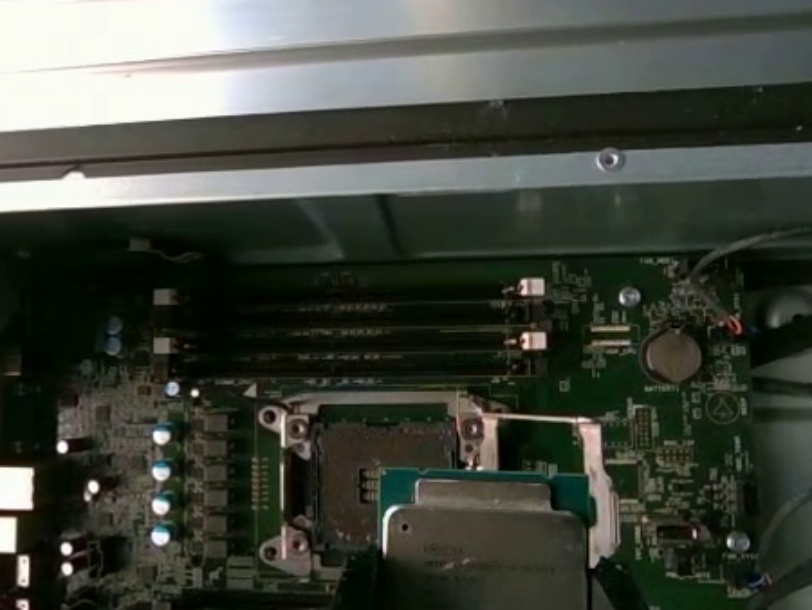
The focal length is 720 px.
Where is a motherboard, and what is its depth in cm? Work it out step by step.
Location: (240, 403)
Edge pixels: (72, 475), (750, 443)
Span in the image = √((750 − 72)² + (475 − 443)²) = 679 px
Real span ≈ 27.5 cm
Depth = focal length × real span ÷ span in the image = 720 × 27.5 ÷ 679 = 29.2 cm
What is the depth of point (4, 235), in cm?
24.6
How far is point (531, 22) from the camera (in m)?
0.31
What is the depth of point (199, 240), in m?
0.27
